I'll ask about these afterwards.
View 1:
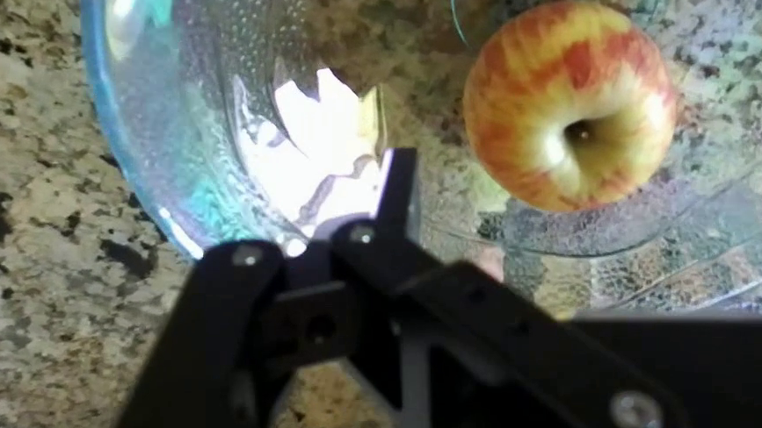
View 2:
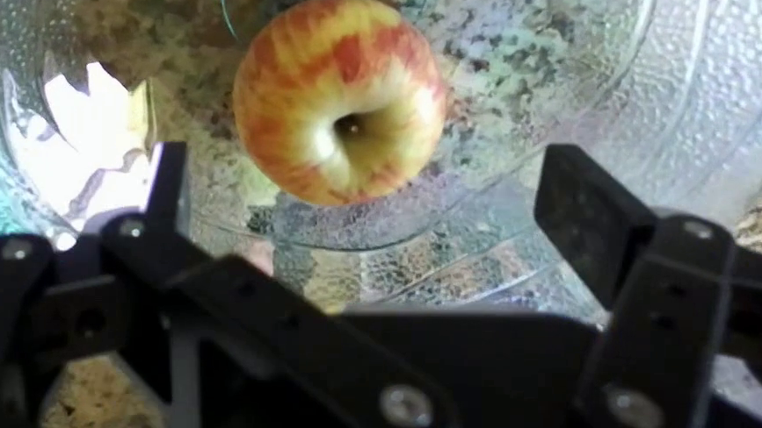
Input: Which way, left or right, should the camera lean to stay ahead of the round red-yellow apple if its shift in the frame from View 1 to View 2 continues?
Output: Left
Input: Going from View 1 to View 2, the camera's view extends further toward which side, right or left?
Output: Right
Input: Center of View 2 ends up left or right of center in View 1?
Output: Right
